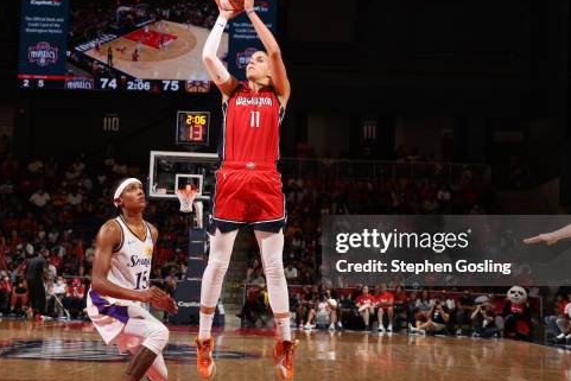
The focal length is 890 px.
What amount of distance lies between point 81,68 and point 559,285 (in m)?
14.9

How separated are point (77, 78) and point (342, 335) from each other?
12.5 m

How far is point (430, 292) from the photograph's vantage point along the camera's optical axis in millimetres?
18773

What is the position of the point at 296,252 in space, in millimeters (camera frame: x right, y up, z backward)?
(271, -1572, -22783)

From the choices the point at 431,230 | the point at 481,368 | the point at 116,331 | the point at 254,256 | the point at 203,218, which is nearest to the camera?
the point at 116,331

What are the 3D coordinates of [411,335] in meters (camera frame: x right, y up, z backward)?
(2.58, -2.97, -18.43)

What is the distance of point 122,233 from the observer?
6.54 meters

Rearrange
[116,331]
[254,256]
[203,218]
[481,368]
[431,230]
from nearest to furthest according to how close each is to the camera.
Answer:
[116,331]
[481,368]
[431,230]
[203,218]
[254,256]

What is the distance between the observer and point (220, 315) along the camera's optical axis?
18.4 m

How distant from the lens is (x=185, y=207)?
1691 cm

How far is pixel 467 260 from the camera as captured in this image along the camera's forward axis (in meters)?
14.8

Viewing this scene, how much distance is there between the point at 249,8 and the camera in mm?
6672

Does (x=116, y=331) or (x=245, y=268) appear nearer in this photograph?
(x=116, y=331)

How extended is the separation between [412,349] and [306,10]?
51.6 ft

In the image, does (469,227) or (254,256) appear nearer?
(469,227)

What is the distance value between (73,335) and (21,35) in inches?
525

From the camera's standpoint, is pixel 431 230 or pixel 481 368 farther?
pixel 431 230

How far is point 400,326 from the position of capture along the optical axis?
19179 millimetres

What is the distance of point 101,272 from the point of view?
6.30 metres

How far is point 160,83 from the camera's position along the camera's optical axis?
25674 millimetres

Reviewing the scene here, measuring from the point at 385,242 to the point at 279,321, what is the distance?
7013mm

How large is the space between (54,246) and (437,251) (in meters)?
12.6

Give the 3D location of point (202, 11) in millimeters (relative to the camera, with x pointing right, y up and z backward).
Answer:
(-2478, 5350, -26425)
